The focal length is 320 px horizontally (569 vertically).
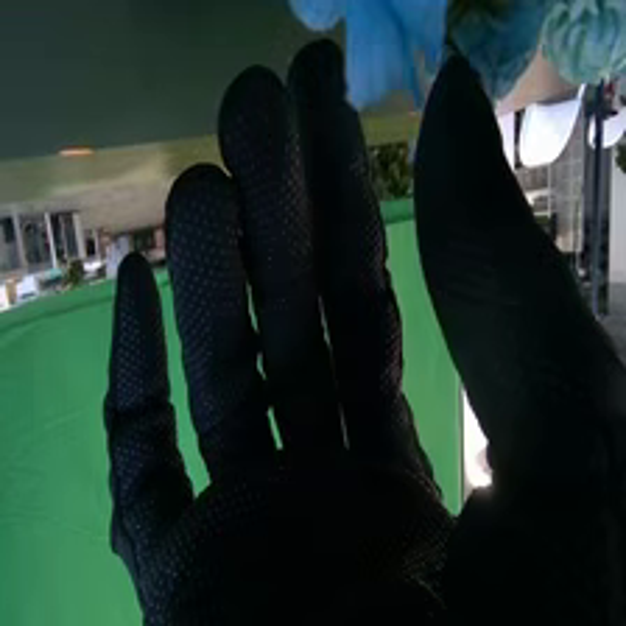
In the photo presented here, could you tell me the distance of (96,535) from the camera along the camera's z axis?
0.784m

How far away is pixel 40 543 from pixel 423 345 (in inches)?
45.81

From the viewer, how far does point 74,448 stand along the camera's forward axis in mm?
752

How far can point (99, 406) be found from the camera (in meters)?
0.771

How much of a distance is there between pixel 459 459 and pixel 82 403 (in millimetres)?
1325

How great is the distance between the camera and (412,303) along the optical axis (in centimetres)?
113.1

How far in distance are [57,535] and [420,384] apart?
1.114 m

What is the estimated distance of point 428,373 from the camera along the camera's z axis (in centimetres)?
121.2

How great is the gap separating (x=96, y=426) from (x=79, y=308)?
166 mm

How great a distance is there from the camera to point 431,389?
4.018 ft

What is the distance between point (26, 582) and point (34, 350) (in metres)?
0.305

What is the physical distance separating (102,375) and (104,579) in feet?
0.976

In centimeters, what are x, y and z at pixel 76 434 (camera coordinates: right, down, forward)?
(-57.4, 16.7, 75.2)

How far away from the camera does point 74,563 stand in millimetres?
768

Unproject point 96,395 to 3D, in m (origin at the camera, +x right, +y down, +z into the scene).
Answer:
(-0.538, 0.117, 0.769)

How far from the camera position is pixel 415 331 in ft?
3.782

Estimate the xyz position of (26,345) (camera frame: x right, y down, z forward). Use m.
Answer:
(-0.642, 0.043, 0.695)

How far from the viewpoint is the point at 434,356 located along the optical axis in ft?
3.995
